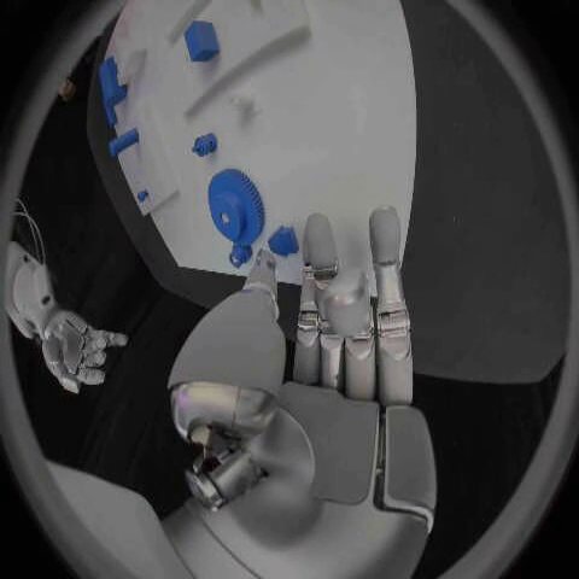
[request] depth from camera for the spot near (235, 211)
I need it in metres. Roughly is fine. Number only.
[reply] 0.13
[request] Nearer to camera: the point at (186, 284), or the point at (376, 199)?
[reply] point at (376, 199)
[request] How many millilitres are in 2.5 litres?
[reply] 2500 millilitres
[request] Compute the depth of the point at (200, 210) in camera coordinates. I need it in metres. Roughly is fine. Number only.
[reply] 0.17
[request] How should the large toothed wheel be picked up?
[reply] Grip it gently by its outer rim, keeping clear of the small parts beside it.
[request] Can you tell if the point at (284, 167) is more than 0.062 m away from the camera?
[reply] Yes
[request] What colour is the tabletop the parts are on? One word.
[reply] White
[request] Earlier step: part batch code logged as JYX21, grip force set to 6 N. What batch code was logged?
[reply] JYX21
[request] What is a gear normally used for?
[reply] Transmitting rotation between machine parts
